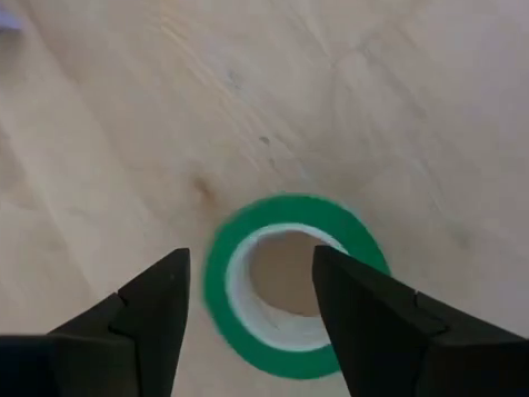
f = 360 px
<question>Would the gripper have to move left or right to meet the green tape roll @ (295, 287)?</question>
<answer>The answer is right.</answer>
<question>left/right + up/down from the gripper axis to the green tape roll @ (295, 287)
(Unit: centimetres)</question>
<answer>The gripper should go 2.1 centimetres to the right and 2.7 centimetres down.</answer>
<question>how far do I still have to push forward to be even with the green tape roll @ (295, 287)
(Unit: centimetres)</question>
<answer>It's 2.5 centimetres.</answer>
